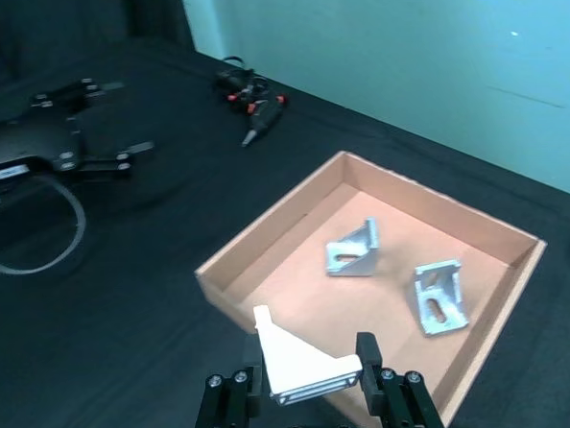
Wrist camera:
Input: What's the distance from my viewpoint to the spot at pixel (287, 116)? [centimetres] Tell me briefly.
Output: Its depth is about 51.8 centimetres.
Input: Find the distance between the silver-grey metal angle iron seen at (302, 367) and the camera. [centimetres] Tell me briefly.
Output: 14.4 centimetres.
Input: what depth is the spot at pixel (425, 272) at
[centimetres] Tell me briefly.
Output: 28.6 centimetres.
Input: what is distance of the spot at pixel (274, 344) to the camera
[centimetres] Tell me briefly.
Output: Its depth is about 15.0 centimetres.
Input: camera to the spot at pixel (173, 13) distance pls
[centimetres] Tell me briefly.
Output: The depth is 89.0 centimetres.
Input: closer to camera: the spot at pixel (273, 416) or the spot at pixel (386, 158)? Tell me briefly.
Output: The spot at pixel (273, 416) is nearer the lens.
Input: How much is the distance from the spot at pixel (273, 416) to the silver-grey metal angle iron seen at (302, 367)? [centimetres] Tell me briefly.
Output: 14.2 centimetres or so.
